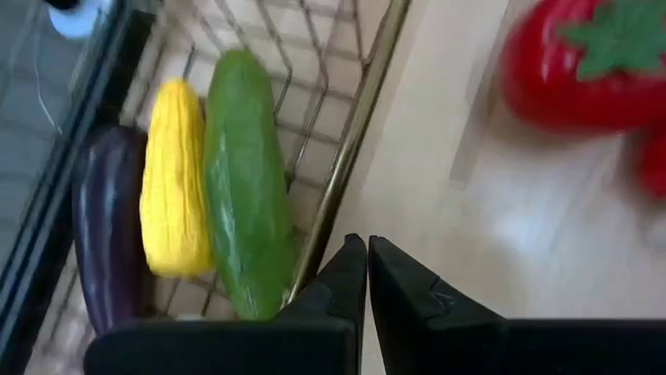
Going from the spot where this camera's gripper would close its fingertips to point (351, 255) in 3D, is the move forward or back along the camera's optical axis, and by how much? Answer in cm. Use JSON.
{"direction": "back", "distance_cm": 2.1}

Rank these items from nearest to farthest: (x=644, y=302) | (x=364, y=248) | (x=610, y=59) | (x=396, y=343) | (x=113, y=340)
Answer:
(x=113, y=340) → (x=396, y=343) → (x=364, y=248) → (x=610, y=59) → (x=644, y=302)

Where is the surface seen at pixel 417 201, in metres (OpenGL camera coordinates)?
(0.047, -0.006, -0.194)

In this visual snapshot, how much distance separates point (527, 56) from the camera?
0.143 m

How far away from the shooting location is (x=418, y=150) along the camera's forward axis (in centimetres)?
19.7

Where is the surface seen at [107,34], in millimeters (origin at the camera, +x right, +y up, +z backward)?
(-156, 107, -229)

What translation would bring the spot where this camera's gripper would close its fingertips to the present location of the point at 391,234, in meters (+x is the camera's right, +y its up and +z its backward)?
(0.022, -0.006, -0.086)

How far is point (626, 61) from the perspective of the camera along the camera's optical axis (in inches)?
4.80

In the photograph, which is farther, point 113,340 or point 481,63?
point 481,63

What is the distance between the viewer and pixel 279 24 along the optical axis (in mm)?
225

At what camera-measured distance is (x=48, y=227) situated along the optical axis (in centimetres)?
22.0

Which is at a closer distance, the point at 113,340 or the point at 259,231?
the point at 113,340

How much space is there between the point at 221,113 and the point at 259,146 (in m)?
0.029

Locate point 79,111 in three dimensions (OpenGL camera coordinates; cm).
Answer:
(-17.1, 5.3, -22.3)

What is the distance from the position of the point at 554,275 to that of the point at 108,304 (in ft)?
0.805

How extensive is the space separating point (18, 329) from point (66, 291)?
3.3 cm

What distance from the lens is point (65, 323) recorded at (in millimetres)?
233

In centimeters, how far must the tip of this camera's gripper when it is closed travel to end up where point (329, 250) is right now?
9.5

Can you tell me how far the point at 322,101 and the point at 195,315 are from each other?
159mm

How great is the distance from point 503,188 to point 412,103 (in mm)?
70

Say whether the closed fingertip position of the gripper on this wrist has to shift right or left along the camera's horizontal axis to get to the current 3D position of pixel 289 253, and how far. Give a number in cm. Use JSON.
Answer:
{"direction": "left", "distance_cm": 3.5}

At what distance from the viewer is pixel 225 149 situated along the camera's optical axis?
175 millimetres

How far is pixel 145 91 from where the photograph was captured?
0.788 ft

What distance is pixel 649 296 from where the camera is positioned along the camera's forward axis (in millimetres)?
166

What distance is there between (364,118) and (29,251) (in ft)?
0.784

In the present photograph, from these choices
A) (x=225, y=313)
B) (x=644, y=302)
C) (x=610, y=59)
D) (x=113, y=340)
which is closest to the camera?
(x=113, y=340)

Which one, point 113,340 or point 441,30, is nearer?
point 113,340
